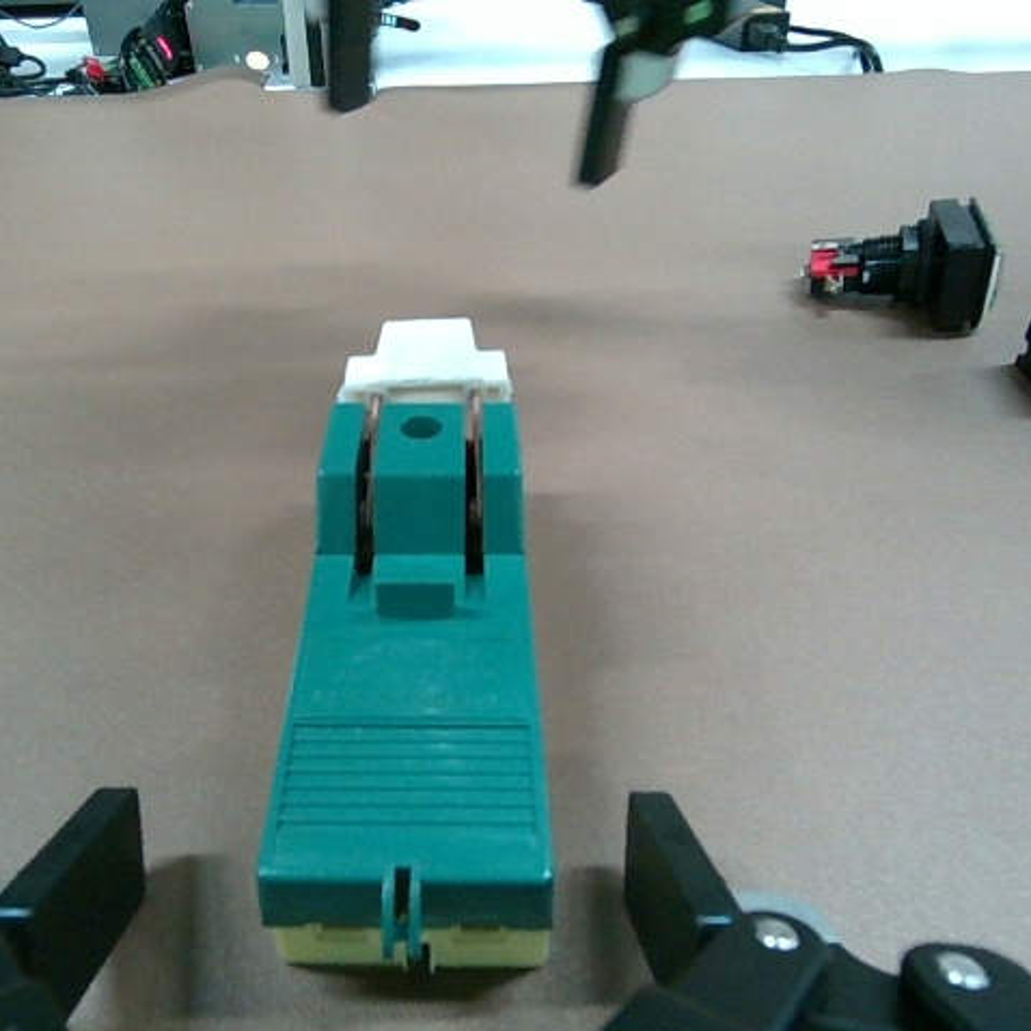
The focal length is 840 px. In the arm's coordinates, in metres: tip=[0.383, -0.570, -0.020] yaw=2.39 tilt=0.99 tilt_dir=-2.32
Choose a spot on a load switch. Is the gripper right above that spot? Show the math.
Load switch: at (410, 693)
Spot straight below the gripper: (385, 843)
Error right in the picture ≈ 0.006 m
Error up in the picture ≈ 0.004 m
Picture right, in the arm's axes = (cos(yaw), sin(yaw)) = (cos(2.39), sin(2.39)) = (-0.731, 0.683)
Picture up, in the arm's axes = (-sin(yaw), cos(yaw)) = (-0.683, -0.731)
Move = error right × picture right + error up × picture up = 0.006 × (-0.731, 0.683) + 0.004 × (-0.683, -0.731) = (-0.007, 0.001) m
Goal = tip + move = (0.383, -0.570) + (-0.007, 0.001) = (0.376, -0.569) m
Distance to move = √((-0.007)² + 0.001²) = 0.007 m
Lined up (within 0.02 m)? 0.007 < 0.02, so yes
